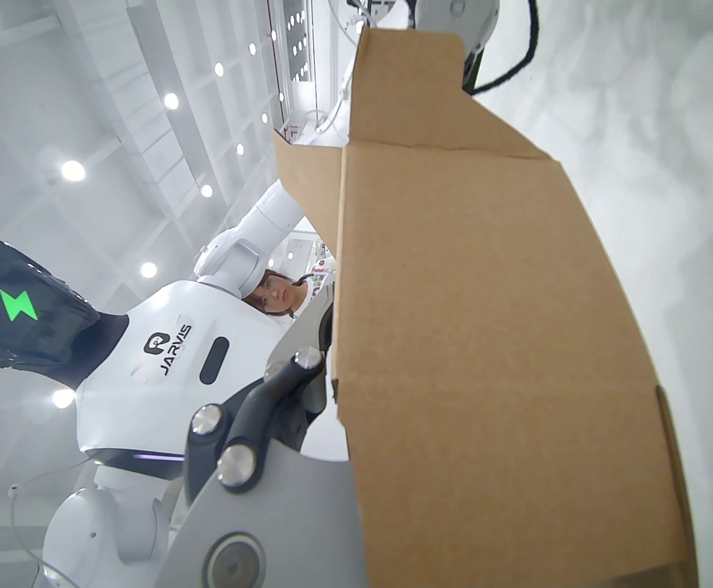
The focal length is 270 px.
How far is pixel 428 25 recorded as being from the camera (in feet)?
0.51

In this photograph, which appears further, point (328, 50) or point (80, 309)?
point (328, 50)

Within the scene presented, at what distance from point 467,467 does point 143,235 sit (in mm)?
5476

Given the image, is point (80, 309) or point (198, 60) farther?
point (198, 60)

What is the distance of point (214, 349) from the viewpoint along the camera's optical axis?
37.9cm

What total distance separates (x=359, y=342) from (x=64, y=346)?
1.779 ft

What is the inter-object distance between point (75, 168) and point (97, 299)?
1.83 meters

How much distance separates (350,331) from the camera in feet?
0.20

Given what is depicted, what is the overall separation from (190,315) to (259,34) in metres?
7.71

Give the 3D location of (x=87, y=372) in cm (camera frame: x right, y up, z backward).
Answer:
(-37.8, -13.3, -36.1)

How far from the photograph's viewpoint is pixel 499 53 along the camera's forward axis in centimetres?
37.7

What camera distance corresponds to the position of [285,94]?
6365 mm

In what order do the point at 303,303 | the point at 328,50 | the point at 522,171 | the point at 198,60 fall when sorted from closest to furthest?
the point at 522,171 → the point at 303,303 → the point at 198,60 → the point at 328,50

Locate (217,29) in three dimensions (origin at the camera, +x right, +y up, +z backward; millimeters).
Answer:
(-2399, 4677, -4545)

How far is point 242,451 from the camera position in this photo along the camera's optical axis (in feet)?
0.18

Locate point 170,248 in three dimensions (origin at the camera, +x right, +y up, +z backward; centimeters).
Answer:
(-315.4, 58.9, -463.9)

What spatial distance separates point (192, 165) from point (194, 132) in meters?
0.61

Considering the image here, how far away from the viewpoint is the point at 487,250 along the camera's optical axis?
7.4cm

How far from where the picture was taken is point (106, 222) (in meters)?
3.74

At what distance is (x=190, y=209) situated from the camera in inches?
196.21

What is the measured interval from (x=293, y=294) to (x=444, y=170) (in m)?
0.96

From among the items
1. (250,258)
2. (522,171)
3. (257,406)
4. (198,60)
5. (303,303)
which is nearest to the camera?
(257,406)

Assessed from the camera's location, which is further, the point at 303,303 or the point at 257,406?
the point at 303,303
